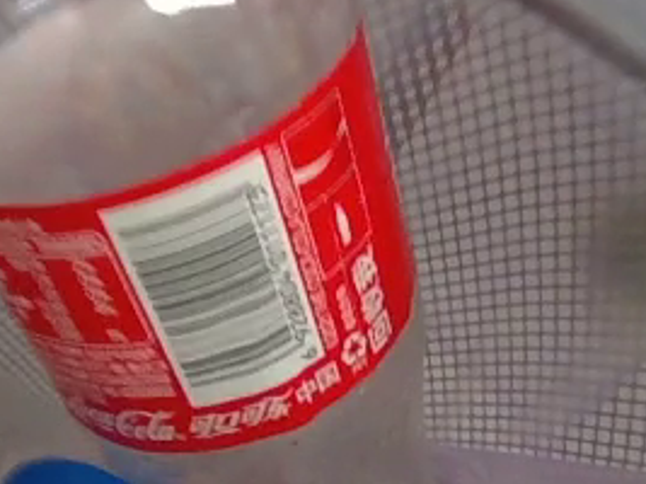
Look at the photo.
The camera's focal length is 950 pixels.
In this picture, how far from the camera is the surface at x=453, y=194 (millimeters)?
about 186mm
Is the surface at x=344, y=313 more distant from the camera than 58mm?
yes
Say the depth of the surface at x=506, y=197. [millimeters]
about 182mm
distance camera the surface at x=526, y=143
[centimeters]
about 17.6cm
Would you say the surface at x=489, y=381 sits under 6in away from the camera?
no
